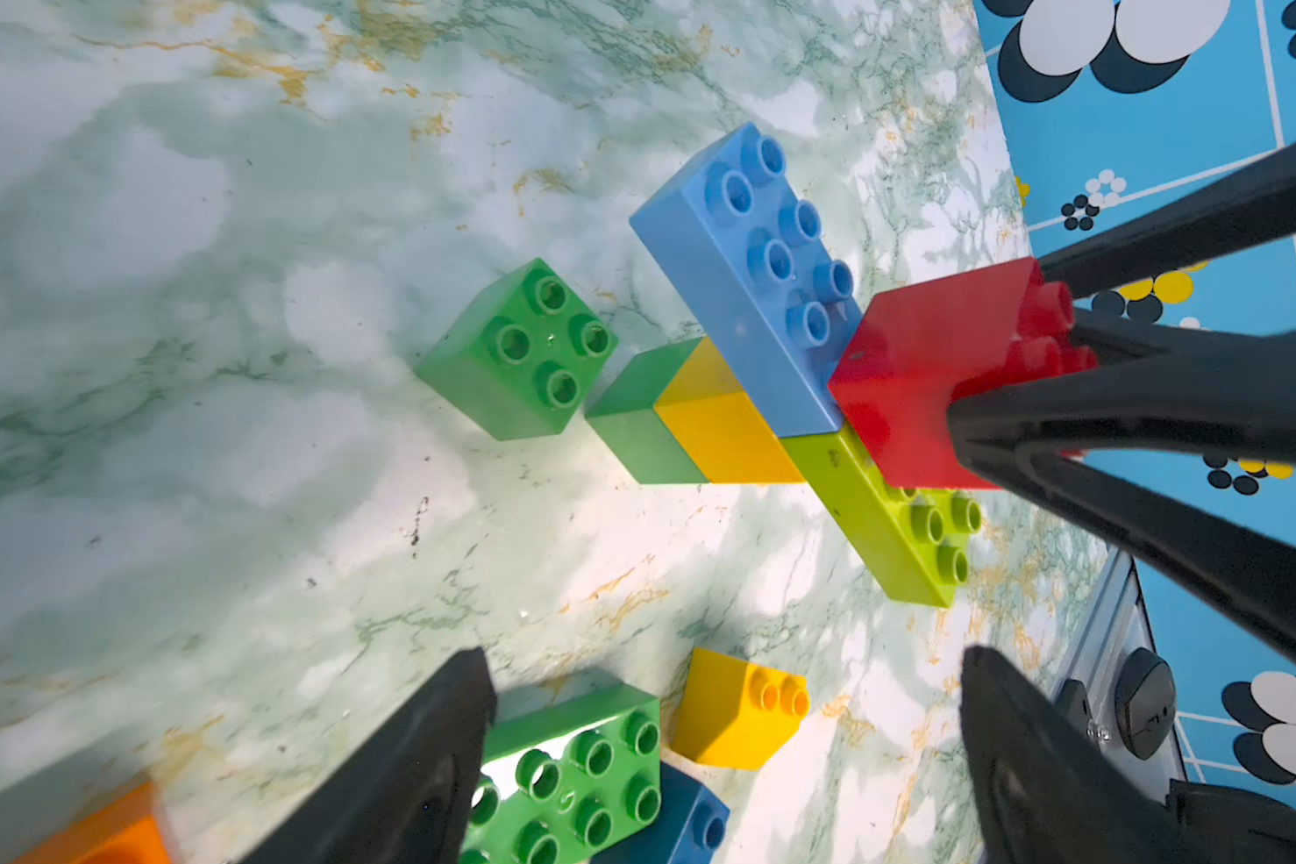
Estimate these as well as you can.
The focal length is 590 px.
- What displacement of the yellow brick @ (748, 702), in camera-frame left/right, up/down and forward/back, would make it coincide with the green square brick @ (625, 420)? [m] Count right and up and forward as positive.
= [-0.039, 0.088, -0.007]
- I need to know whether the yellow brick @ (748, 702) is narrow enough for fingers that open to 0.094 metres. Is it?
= yes
